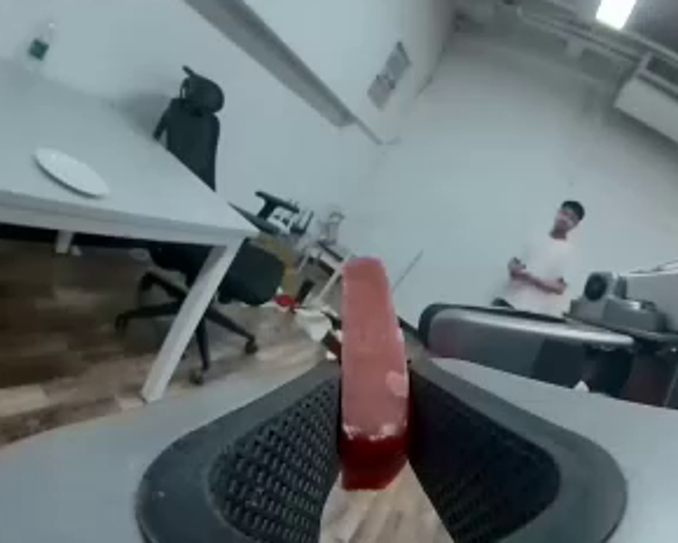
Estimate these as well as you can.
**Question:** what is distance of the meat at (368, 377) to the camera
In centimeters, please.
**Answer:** 10.5

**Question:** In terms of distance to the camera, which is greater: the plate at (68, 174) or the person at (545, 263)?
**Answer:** person

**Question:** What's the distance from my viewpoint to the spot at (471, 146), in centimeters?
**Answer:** 305.2

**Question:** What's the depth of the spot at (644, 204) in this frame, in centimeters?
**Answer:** 250.6

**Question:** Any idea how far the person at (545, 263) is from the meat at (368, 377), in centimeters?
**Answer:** 283.0

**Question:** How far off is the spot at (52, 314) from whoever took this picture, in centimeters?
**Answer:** 120.0

